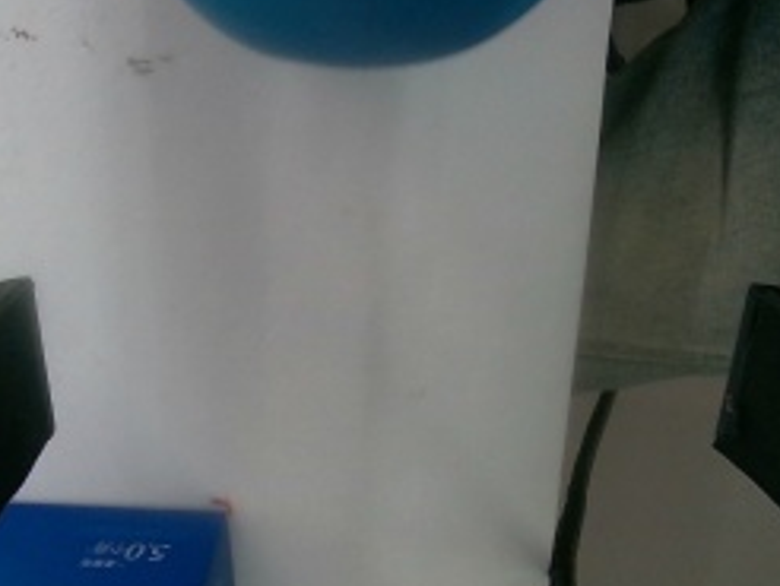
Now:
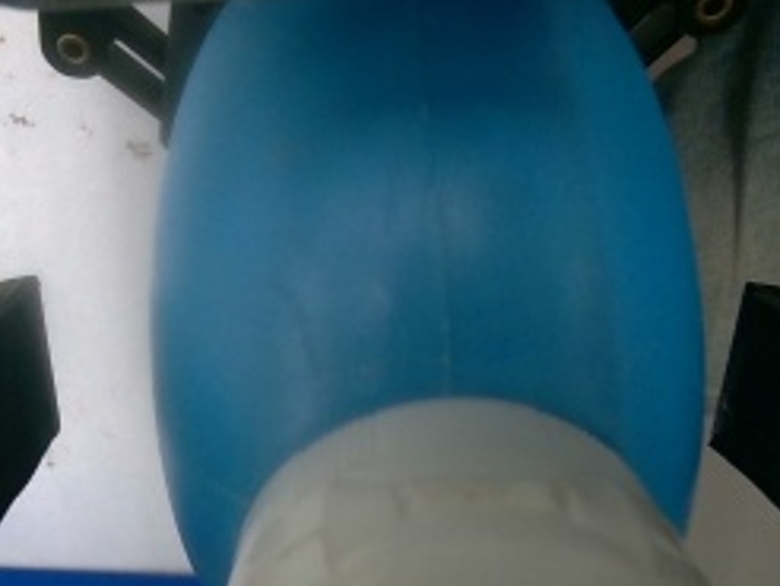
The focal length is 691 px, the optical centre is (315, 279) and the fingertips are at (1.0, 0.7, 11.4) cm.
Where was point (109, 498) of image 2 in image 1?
[97, 429]
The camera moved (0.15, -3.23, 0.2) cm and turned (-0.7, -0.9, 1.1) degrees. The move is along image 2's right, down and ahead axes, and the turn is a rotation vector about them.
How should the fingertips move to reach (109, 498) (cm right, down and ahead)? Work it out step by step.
Same point in image 1: (97, 429)
Lens distortion: small
Without the rotation = (97, 429) rotated by (0.7, 0.9, -1.1) degrees = (112, 424)
Parallax in y = 424 − 498 = -74 px
Pixels from centre = 424 − 279 = 145 px
Depth = (focal length × move down − pixels from centre × move ahead) / parallax = (691 × (-3.23) − 145 × 0.2) / (-74) = (-2231.93 − 29) / (-74) = -2260.93 / (-74) = 30.6 cm
Right of the camera = (x − centre x) × depth / focal length = (109 − 315) × 30.6 / 691 = -9.1 cm
Down from the camera = (y − centre y) × depth / focal length = (498 − 279) × 30.6 / 691 = 9.7 cm
Offset = (right, down, depth) − fingertips = (-9.1, 9.7, 30.6) − (1.0, 0.7, 11.4) = (-10.1, 9.0, 19.2) cm
Between the fingers? no
